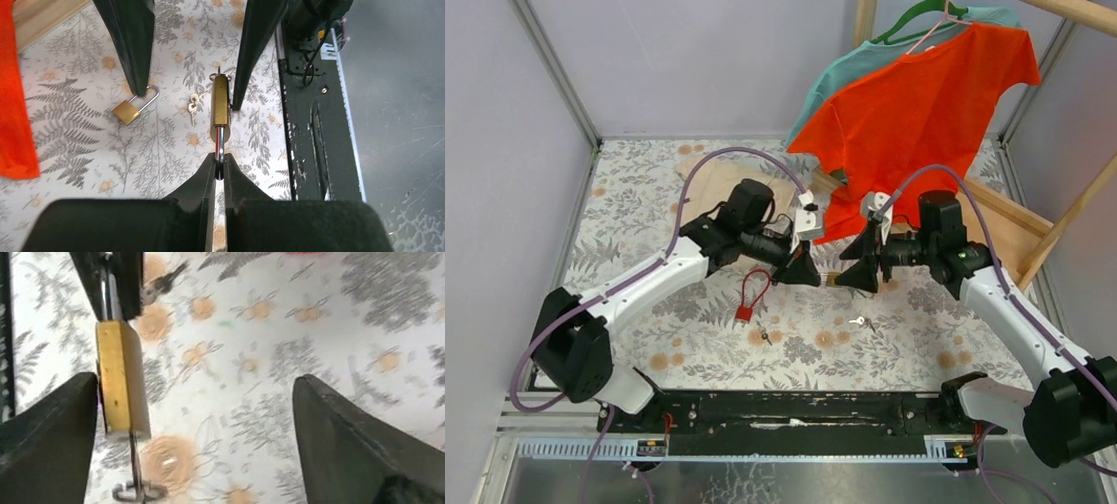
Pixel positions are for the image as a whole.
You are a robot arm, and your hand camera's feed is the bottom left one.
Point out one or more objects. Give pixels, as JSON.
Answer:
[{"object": "small key", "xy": [141, 474]}]

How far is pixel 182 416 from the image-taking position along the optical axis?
35.8 cm

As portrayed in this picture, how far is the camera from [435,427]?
12.86 inches

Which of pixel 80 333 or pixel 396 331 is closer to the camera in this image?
pixel 396 331

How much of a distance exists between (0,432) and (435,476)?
0.253ft

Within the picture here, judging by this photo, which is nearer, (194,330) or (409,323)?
(409,323)

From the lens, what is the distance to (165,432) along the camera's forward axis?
0.357 meters

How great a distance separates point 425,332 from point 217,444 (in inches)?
6.19

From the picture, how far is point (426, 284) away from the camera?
35.2 centimetres

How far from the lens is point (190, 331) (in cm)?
37.4

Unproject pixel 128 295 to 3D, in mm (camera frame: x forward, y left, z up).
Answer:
(159, 30, 26)

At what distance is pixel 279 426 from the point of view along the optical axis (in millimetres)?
344

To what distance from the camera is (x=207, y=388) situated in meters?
0.360

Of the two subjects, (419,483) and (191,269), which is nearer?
(419,483)

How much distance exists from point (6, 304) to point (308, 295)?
0.246 meters

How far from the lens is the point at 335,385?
34.5 cm

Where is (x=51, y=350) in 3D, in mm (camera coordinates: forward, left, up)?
(391, 134, 22)

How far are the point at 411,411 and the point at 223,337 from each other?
0.134 metres
